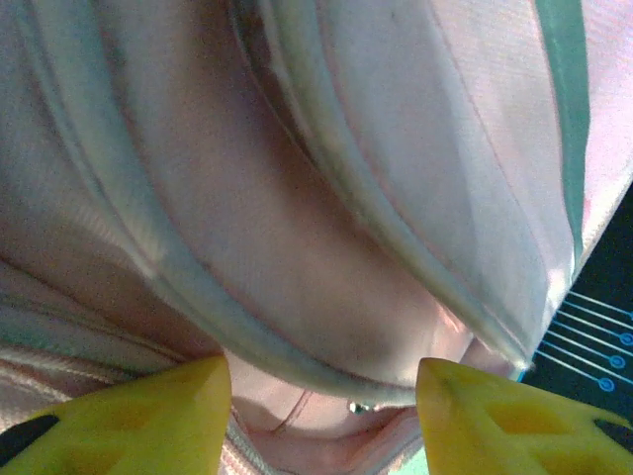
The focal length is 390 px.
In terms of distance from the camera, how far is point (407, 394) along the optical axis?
0.116m

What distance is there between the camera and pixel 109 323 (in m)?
0.071

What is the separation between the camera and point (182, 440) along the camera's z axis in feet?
0.214

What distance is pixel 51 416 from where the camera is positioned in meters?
0.064

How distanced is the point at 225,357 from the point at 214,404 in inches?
0.44

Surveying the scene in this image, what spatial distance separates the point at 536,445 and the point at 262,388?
0.061 m

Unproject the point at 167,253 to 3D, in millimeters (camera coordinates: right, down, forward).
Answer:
(-26, 3, 68)

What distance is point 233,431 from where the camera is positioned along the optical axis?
0.092 meters

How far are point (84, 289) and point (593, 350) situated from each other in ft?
2.328

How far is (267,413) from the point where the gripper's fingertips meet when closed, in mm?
21

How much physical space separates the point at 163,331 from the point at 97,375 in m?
0.013

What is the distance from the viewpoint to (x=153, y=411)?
0.221 ft

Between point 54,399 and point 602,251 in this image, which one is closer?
point 54,399

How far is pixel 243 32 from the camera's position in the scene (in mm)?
66

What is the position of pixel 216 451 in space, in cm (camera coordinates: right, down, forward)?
(-2.2, 4.7, 8.4)

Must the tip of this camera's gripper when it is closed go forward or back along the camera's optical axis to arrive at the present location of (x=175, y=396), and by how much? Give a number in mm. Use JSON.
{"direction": "back", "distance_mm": 23}

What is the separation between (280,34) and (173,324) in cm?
5.8

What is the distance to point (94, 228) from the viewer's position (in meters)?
0.063

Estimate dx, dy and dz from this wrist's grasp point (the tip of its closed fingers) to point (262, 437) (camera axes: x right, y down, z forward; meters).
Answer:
(-0.016, 0.021, 0.013)

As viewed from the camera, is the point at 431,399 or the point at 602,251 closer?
the point at 431,399

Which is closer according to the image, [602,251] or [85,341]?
[85,341]

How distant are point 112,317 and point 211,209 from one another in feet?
0.089

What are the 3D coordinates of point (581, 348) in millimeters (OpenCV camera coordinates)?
(409, 173, 589)

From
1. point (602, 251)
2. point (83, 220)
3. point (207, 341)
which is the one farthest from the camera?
point (602, 251)

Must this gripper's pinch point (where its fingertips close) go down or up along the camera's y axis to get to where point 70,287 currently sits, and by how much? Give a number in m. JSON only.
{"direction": "up", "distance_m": 0.025}

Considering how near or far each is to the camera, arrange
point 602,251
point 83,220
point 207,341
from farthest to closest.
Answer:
point 602,251 > point 207,341 > point 83,220

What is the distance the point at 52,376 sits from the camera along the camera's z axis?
67mm
